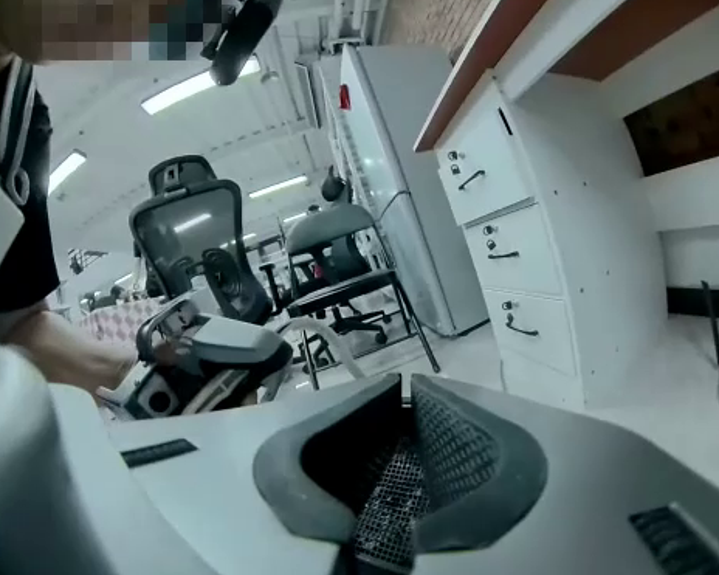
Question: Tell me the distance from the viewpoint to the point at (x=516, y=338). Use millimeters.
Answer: 520 mm

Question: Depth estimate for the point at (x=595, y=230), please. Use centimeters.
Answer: 29.9 cm

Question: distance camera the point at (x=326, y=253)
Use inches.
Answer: 53.2 in

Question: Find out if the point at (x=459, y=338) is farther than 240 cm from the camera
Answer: nope

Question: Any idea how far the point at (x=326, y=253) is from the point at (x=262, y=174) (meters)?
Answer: 3.403 m

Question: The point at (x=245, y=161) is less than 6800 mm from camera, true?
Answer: yep

